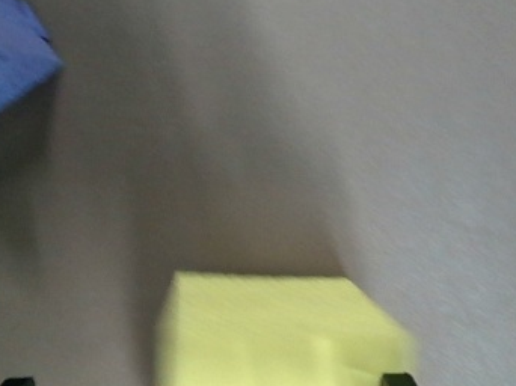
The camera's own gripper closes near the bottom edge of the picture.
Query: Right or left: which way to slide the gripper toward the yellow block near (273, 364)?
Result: right
